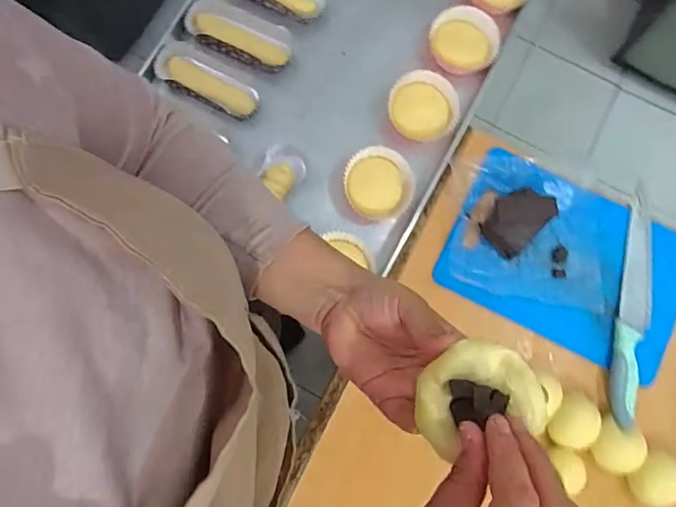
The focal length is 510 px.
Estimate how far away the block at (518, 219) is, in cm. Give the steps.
Endpoints: (553, 196), (499, 255)
Actual size ≈ 9.8 cm
Apparent size = sqrt((553 - 499)^2 + (255 - 196)^2) = 80 px
Depth = focal length * actual size / apparent size = 510 * 9.8 / 80 = 62.5 cm
